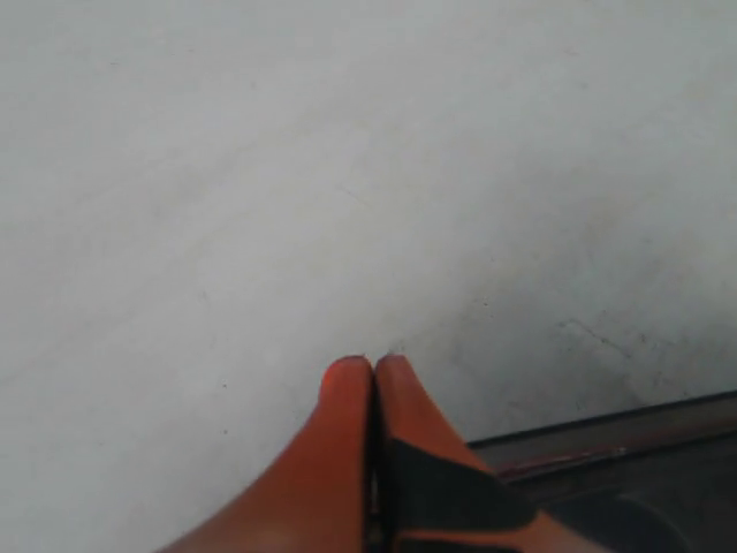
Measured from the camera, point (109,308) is 8 inches away.
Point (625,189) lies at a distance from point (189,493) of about 9 inches.
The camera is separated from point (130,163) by 9 inches.
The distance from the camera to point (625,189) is 11 inches.
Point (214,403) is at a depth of 8 inches.
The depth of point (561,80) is 13 inches.
